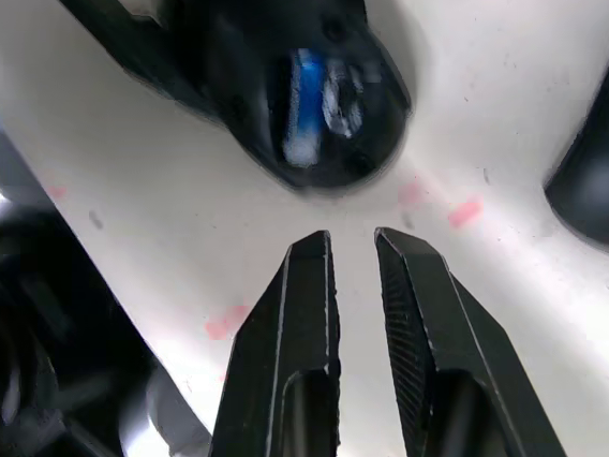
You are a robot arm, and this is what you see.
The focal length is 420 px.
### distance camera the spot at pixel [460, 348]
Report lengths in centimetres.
6 cm

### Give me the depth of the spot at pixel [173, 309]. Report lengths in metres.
0.18 m

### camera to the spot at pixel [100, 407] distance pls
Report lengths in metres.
0.30 m

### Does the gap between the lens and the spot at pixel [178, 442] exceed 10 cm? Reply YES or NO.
YES

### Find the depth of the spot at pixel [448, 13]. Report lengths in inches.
6 in

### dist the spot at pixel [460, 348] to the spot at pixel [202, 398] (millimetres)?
149 mm

